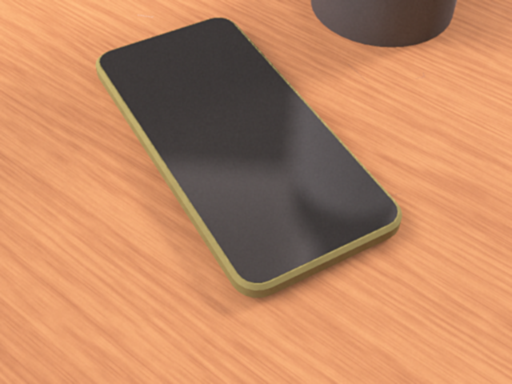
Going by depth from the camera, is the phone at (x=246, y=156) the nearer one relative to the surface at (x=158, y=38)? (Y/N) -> Y
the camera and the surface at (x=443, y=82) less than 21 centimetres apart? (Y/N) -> N
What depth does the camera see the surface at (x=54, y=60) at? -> about 34.9 centimetres
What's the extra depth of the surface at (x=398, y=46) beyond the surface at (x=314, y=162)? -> about 6.3 centimetres
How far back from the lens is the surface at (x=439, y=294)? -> about 26.5 centimetres
